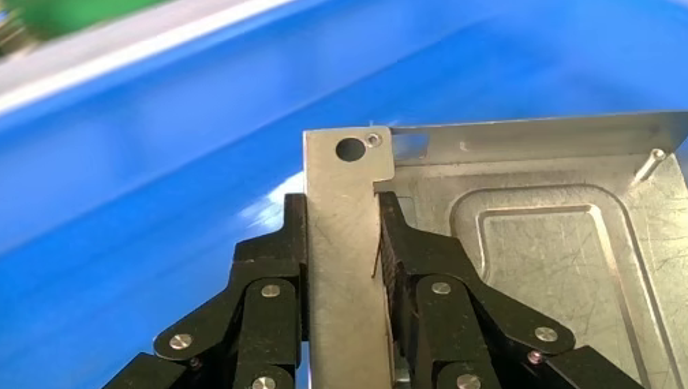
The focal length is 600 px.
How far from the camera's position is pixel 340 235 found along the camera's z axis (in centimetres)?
16.2

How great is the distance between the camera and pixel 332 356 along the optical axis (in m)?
0.147

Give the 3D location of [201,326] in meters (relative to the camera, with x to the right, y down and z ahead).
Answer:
(-0.027, 0.025, 0.112)

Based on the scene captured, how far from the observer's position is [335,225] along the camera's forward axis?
0.537 feet

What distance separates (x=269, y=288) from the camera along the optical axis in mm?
123

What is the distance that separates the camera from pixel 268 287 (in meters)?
0.123

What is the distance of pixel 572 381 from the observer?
0.100 metres

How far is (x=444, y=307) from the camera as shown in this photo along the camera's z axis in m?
0.116

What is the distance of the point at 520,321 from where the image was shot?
0.116 meters

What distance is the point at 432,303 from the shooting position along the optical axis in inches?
4.62
